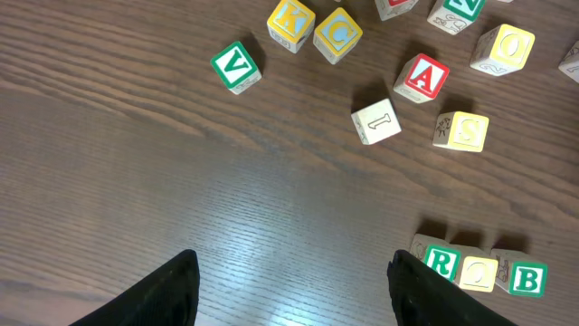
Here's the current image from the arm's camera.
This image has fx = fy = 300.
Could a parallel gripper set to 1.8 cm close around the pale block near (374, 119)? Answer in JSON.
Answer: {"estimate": false}
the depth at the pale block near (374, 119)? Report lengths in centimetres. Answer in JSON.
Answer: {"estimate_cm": 24.5}
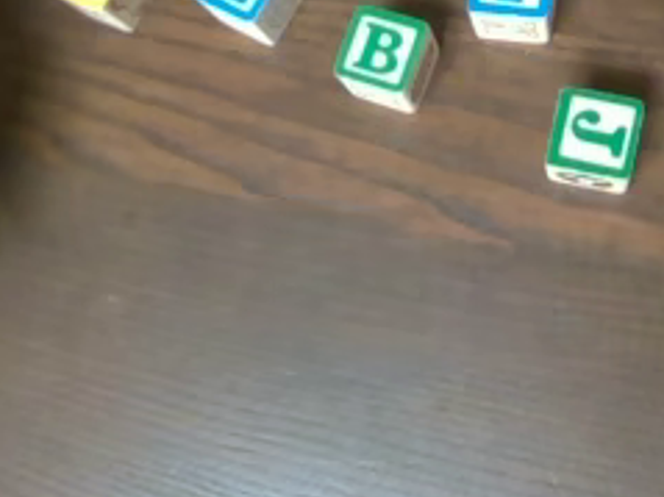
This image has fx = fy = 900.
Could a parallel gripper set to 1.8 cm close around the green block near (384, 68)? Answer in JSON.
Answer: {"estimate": false}
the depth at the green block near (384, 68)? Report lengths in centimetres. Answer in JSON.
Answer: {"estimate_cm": 34.2}
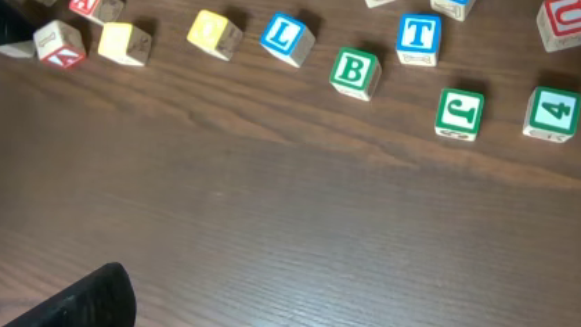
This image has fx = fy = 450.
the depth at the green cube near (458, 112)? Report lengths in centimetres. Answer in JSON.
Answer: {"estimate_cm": 31.9}
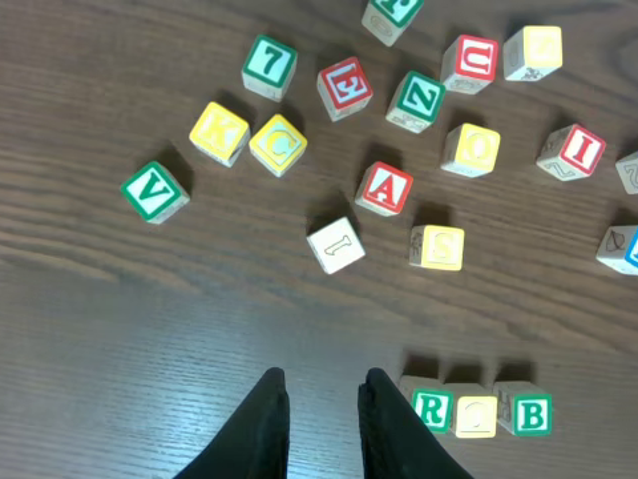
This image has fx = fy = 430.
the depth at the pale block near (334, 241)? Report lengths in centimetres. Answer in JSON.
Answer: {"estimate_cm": 29.8}
